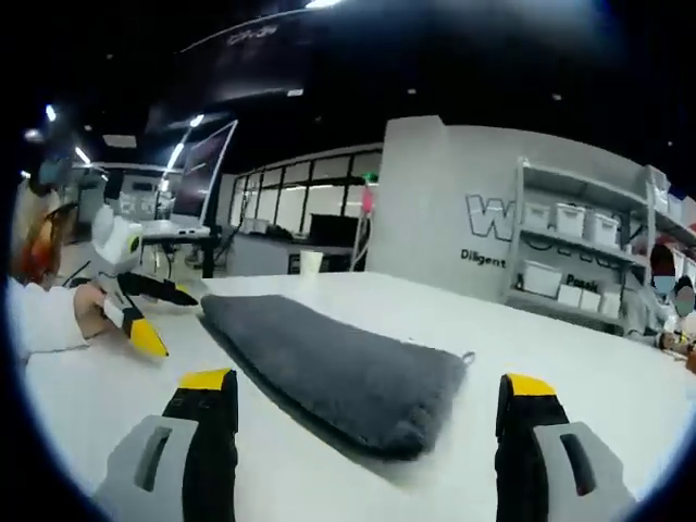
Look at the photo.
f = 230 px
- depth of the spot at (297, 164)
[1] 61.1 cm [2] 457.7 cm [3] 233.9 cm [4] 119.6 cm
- [2]
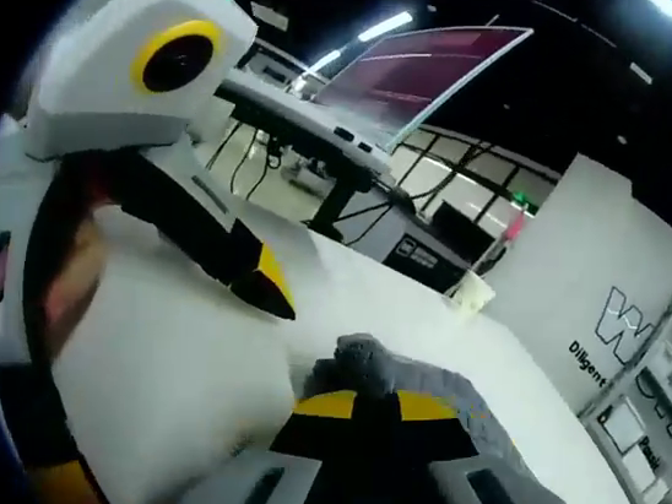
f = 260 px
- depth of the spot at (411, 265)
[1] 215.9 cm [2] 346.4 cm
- [1]
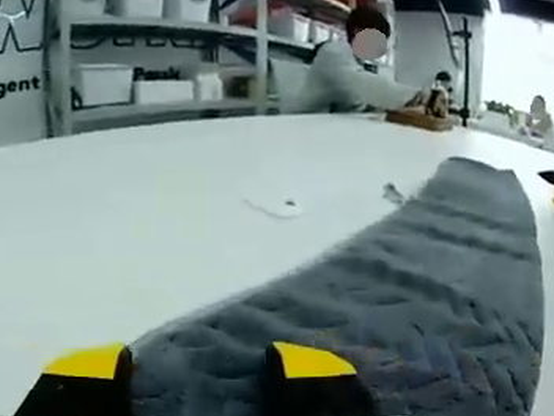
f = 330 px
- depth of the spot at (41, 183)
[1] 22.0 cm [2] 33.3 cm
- [2]
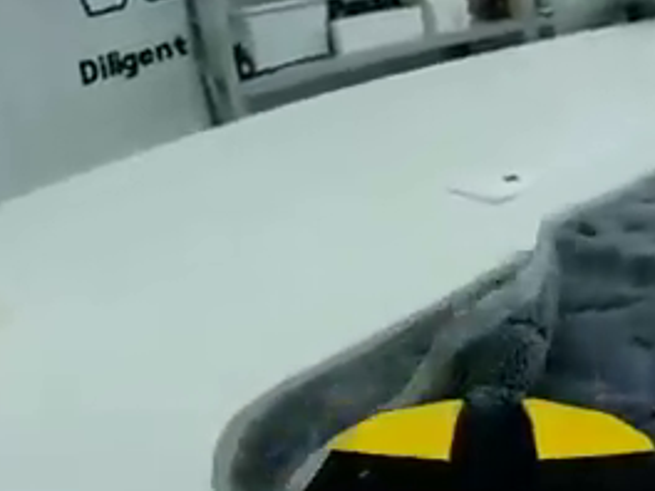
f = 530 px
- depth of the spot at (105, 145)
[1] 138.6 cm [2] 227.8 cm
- [2]
